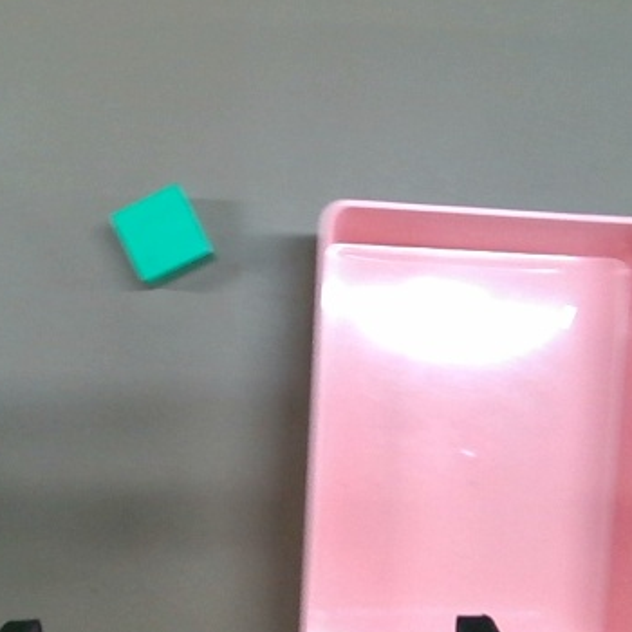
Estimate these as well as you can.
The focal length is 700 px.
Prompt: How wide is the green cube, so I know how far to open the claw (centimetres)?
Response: 5.0 centimetres.

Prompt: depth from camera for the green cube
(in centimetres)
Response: 44.3 centimetres.

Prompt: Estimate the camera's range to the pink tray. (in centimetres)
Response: 50.7 centimetres.

